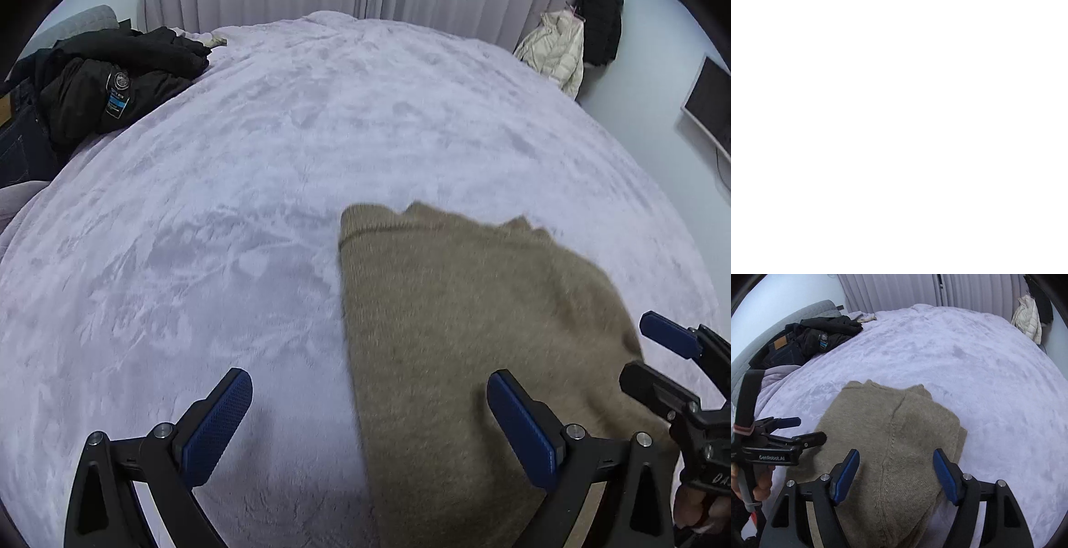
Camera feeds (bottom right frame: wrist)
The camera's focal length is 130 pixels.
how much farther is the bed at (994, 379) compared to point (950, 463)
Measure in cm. 10.4cm.
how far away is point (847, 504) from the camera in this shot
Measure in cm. 11.0cm.
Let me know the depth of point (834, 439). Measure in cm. 16.4cm.
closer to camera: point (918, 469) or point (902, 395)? Point (918, 469).
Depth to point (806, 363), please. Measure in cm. 53.9cm.
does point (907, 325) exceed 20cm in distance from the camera Yes.
